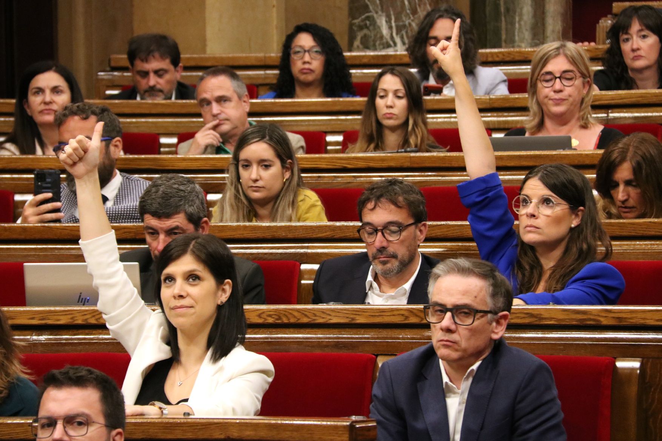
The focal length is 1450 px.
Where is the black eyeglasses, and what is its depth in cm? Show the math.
Position in the image: (67, 424)
Edge pixels: (30, 427), (114, 427)
Span in the image = 114 - 30 = 84 px
Real span ≈ 15.8 cm
Distance from the camera = focal length × real span / span in the image = 1450 × 15.8 / 84 = 272.7 cm
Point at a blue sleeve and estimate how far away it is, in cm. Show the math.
Position in the image: (490, 222)
Edge pixels: (477, 178), (516, 291)
Span in the image = √((516 - 477)² + (291 - 178)²) = 120 px
Real span ≈ 29.6 cm
Distance from the camera = focal length × real span / span in the image = 1450 × 29.6 / 120 = 357.7 cm
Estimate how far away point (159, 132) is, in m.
5.490
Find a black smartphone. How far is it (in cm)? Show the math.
Position in the image: (48, 186)
Edge pixels: (43, 170), (57, 221)
Span in the image = √((57 - 43)² + (221 - 170)²) = 53 px
Real span ≈ 15.2 cm
Distance from the camera = focal length × real span / span in the image = 1450 × 15.2 / 53 = 415.8 cm
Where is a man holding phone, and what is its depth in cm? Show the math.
Position in the image: (108, 175)
Edge pixels: (77, 222), (100, 106)
Span in the image = √((100 - 77)² + (222 - 106)²) = 118 px
Real span ≈ 35.2 cm
Distance from the camera = focal length × real span / span in the image = 1450 × 35.2 / 118 = 432.5 cm
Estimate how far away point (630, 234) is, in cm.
376.0
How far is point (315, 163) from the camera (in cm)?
452.4
